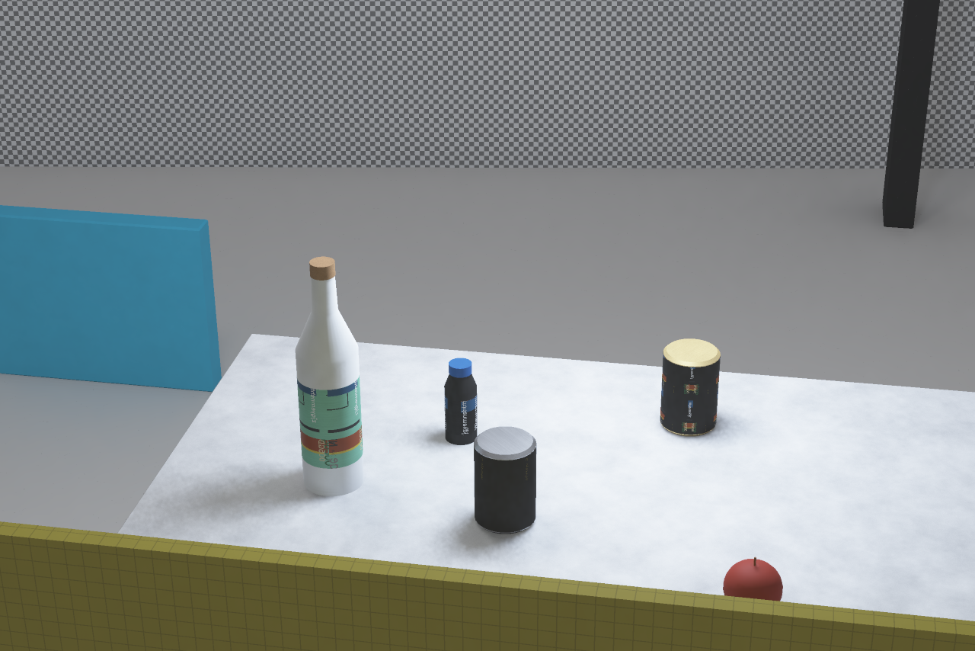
**Is the distance from the camera to the bottle at (329, 392) smaller than the distance from the camera to point (196, 123)? Reply YES or NO.**
YES

**Is the distance from the camera to point (333, 337) smaller than the distance from the camera to point (628, 208)? Reply YES or NO.**
YES

**Is the distance from the camera to point (745, 579) smaller than the distance from the camera to point (699, 363)? Reply YES or NO.**
YES

